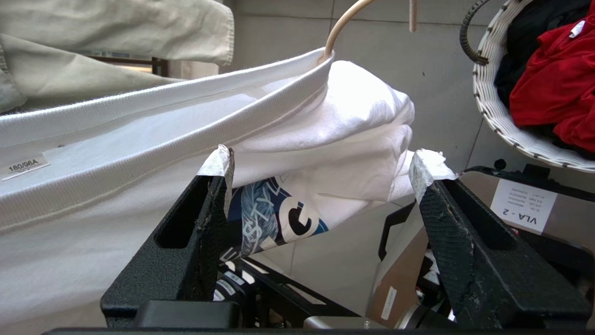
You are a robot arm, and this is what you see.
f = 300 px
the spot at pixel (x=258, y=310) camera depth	48.5 centimeters
